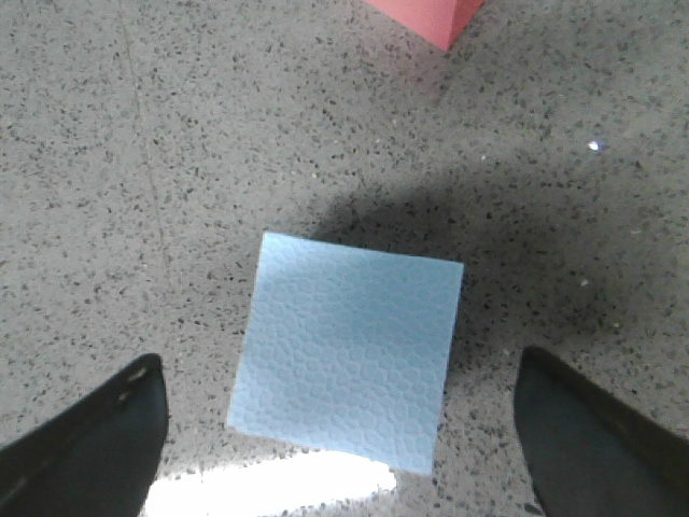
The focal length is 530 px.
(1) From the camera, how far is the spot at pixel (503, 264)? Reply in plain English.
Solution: Roughly 20.8 centimeters.
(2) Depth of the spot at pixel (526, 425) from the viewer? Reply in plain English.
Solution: Estimated at 11.2 centimeters.
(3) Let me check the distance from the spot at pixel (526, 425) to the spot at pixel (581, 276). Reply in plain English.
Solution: roughly 11.1 centimeters
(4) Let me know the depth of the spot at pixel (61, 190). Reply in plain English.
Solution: Close to 23.2 centimeters.
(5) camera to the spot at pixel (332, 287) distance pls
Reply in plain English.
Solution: Depth: 15.5 centimeters.
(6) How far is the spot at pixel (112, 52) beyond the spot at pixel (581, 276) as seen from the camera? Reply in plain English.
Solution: Around 3.1 centimeters deeper.
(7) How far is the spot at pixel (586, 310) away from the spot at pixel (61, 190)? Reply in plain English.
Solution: They're about 22.2 centimeters apart.
